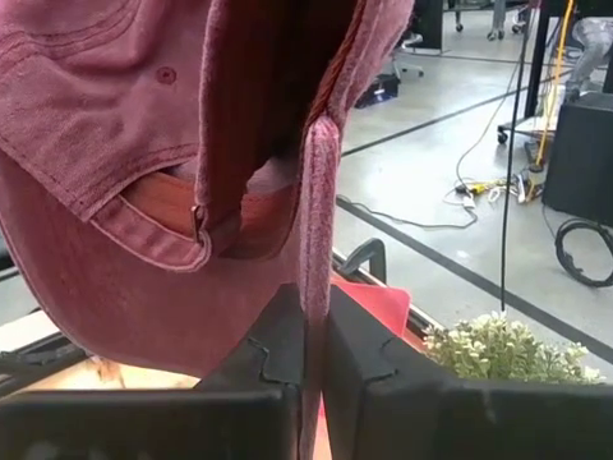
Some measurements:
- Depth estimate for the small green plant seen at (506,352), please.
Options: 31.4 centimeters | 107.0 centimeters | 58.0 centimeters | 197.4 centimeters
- 31.4 centimeters
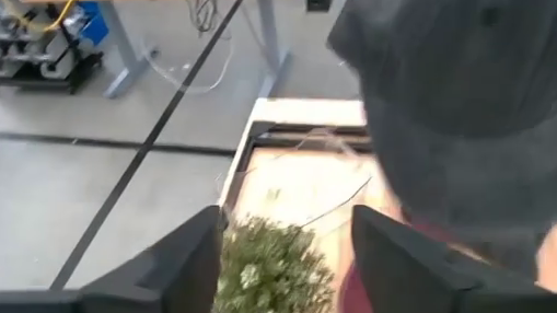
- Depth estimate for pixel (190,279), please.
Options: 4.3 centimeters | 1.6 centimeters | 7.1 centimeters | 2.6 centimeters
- 7.1 centimeters
